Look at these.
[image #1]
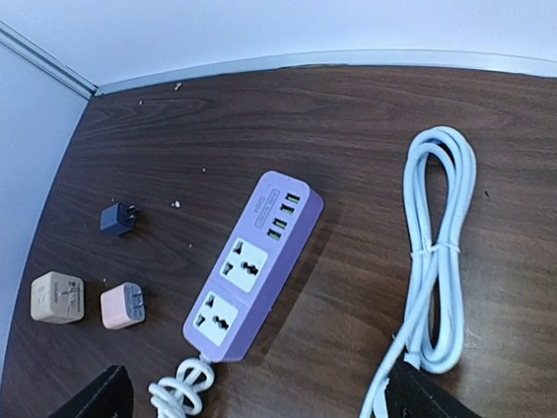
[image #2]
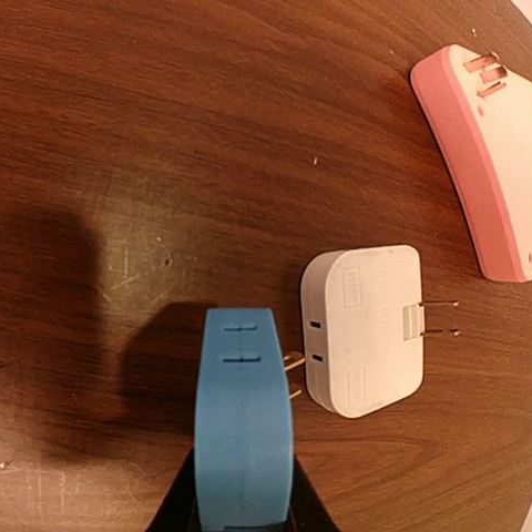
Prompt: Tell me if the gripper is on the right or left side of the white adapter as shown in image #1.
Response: Right.

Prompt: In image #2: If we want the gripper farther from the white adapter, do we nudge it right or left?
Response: Left.

